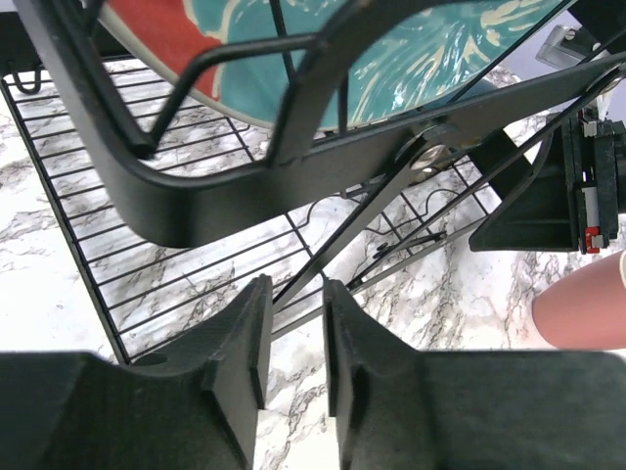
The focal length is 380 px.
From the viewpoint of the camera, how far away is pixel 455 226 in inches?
16.59

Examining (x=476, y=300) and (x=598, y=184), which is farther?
(x=476, y=300)

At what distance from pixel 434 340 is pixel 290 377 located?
0.464ft

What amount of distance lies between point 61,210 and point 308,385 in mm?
227

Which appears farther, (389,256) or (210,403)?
(389,256)

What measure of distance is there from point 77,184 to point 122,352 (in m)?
0.14

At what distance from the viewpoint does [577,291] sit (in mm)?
353

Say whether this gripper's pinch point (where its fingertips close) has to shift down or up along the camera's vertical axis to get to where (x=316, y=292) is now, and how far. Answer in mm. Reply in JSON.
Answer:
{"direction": "down", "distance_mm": 26}

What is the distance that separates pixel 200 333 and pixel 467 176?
44.5cm

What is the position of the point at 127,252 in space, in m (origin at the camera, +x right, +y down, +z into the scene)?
(-0.142, 0.009, 0.287)

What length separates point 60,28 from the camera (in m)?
0.08

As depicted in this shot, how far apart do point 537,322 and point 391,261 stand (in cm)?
17.2

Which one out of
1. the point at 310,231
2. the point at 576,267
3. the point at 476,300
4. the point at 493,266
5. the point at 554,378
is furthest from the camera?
the point at 576,267

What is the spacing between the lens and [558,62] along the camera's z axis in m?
0.26

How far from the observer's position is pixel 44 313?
25.0cm

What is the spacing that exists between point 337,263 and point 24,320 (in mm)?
233

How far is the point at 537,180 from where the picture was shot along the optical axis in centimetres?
28.7

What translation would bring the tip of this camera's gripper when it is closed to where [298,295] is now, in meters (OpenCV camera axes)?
(-0.008, 0.027, 0.170)

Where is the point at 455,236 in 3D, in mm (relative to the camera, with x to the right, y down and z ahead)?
(150, -4, 412)

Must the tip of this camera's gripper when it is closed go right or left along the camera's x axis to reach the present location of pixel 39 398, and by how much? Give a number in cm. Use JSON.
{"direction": "left", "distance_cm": 1.6}

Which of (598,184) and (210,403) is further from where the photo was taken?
(598,184)

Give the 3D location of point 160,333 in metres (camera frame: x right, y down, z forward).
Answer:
(-0.110, 0.066, 0.270)

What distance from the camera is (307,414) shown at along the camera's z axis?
0.921ft

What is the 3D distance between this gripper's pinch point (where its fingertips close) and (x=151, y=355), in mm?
79

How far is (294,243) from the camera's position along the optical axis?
34.1 centimetres

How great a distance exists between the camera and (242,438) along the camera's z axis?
86mm

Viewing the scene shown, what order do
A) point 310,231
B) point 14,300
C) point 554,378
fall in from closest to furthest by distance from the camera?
point 554,378
point 14,300
point 310,231
